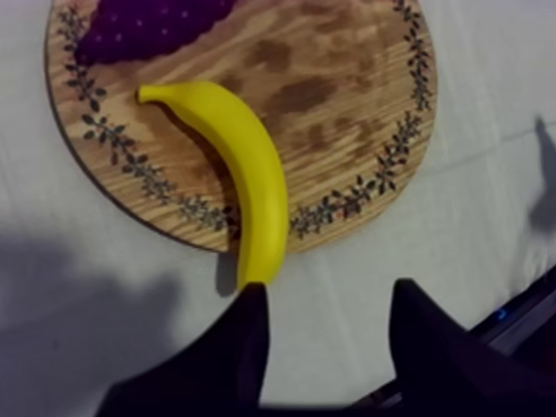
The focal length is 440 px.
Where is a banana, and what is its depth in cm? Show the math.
Location: (203, 104)
Edge pixels: (185, 82), (281, 263)
Apparent size = sqrt((281 - 185)**2 + (263 - 82)**2) = 205 px
Physical size ~ 13.7 cm
Depth = focal length * physical size / apparent size = 440 * 13.7 / 205 = 29.4 cm
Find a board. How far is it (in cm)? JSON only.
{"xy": [322, 61], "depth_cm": 35.0}
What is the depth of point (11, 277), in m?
0.23
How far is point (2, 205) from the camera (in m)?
0.23
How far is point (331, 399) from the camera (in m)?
0.33
